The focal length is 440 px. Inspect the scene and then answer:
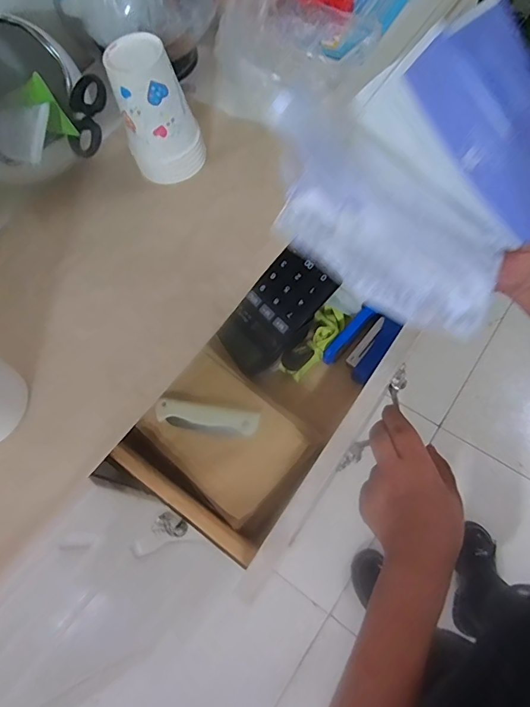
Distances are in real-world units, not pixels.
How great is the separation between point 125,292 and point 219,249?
0.095m

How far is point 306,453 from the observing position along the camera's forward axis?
40.4 centimetres

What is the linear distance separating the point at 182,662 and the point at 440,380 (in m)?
1.062

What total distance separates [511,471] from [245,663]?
89.2 cm

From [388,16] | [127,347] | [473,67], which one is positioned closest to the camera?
[473,67]

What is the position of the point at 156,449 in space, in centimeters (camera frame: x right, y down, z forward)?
(-10.4, 9.2, 42.2)

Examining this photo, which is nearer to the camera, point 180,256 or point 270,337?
point 180,256

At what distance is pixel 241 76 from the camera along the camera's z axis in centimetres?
41.4

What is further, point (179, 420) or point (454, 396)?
point (454, 396)

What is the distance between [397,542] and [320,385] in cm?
17.8

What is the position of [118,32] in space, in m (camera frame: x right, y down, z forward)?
(-0.141, -0.310, 0.424)

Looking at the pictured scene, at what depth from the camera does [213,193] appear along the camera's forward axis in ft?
1.363

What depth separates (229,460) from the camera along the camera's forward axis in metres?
0.406

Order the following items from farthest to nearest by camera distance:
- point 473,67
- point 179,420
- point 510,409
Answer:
point 510,409 > point 179,420 > point 473,67

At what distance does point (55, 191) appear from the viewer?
1.515 feet

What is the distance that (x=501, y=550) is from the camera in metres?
1.107

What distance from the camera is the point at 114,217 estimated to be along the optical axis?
43.7 centimetres

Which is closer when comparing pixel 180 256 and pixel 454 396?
pixel 180 256

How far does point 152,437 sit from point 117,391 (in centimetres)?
7.7

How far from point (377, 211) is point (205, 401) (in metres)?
0.259

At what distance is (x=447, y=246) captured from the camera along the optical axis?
0.850 feet

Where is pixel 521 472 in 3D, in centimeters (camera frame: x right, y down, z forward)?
(73.1, 34.0, 125.2)

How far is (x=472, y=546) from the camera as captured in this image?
3.774 feet
